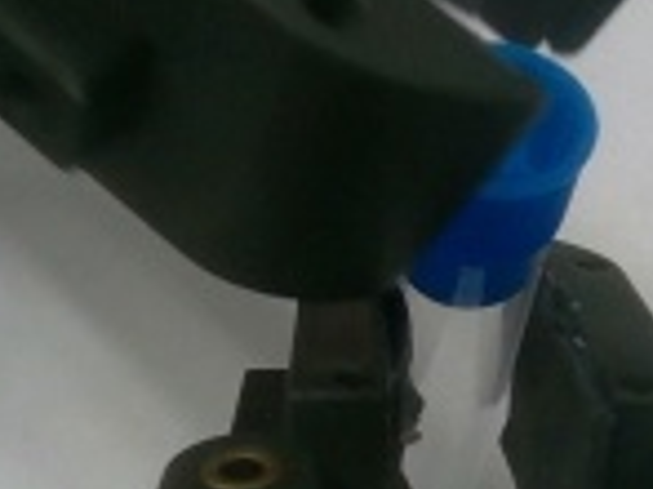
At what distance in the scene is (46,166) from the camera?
26.8cm

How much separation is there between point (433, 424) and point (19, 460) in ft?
0.493

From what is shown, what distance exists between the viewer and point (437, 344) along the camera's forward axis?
8.1 cm

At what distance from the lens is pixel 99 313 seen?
238 millimetres

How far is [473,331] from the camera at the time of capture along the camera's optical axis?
79 mm

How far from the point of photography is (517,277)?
7.4cm

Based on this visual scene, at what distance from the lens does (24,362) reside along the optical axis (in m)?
0.230

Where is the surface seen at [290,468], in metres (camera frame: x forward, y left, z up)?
(0.071, 0.003, -0.017)

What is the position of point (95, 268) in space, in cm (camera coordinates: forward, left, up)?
(24.6, 5.8, -0.6)

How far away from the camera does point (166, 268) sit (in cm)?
24.6

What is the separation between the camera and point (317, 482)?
0.229 ft

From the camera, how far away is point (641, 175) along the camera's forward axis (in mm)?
261

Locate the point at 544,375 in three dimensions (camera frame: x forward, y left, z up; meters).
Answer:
(0.087, -0.020, -0.012)
